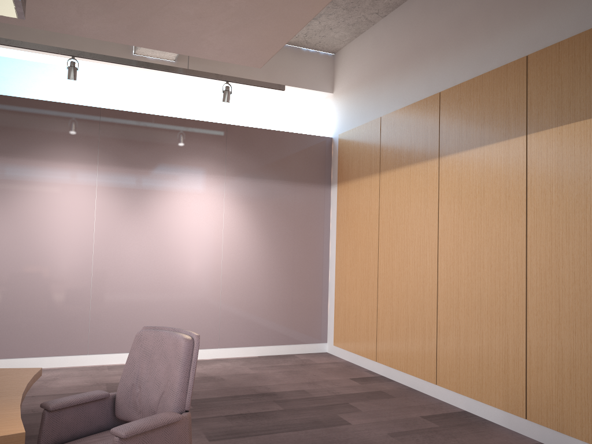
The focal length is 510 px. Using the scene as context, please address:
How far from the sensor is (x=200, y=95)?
6.95 m

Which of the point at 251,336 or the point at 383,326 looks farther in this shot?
the point at 251,336

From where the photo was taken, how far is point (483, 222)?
4.54 meters

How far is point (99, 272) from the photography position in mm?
6036

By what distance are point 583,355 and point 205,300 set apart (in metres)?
4.31

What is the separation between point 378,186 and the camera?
242 inches

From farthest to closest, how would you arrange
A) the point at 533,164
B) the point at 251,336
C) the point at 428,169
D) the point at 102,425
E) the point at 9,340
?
the point at 251,336, the point at 9,340, the point at 428,169, the point at 533,164, the point at 102,425

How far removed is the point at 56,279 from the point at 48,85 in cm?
235

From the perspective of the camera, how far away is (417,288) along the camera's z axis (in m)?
5.36

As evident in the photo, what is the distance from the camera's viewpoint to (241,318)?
6.70 m

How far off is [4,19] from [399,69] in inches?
155

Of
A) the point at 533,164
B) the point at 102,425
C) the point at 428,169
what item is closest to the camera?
the point at 102,425

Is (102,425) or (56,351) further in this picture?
(56,351)

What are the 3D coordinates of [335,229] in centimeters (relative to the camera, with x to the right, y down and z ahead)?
(55, 10, 712)

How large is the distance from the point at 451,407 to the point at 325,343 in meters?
2.66

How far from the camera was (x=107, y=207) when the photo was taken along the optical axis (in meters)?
6.10

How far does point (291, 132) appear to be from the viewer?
23.3ft

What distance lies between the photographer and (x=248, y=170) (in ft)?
22.4

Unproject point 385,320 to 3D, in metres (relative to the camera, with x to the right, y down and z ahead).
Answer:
(1.03, 1.13, 5.86)

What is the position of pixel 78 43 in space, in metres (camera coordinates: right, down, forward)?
(-2.57, -2.11, 6.06)

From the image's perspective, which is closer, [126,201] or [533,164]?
[533,164]

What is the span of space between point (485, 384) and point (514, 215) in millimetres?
1472

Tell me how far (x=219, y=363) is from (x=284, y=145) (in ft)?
9.79
